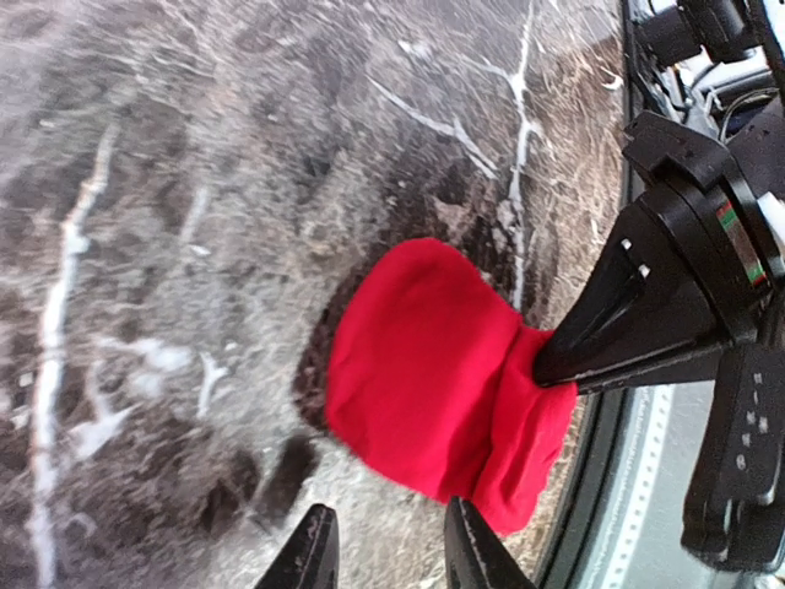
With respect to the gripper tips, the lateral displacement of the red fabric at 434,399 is 1.6 centimeters right.
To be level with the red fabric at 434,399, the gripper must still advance 5.1 centimeters.
